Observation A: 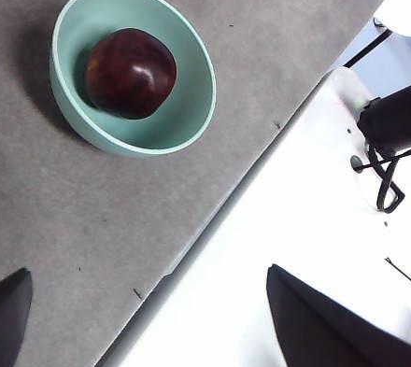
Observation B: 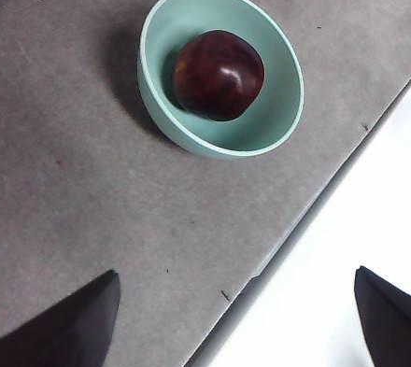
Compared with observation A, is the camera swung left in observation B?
Yes.

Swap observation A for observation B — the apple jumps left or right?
Right.

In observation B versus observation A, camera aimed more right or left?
Left.

